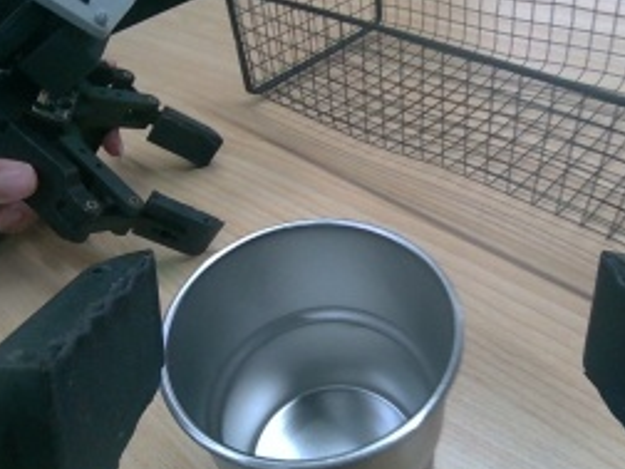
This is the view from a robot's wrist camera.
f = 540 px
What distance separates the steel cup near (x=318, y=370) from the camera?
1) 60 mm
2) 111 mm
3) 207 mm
3
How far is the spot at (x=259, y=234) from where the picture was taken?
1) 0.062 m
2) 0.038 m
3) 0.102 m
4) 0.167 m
4
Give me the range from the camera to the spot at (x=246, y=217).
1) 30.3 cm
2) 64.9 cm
1
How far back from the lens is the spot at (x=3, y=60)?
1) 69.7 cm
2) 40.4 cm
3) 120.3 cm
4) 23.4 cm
4
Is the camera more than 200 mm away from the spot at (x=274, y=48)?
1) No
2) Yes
2
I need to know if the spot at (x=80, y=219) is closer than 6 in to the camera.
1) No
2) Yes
1
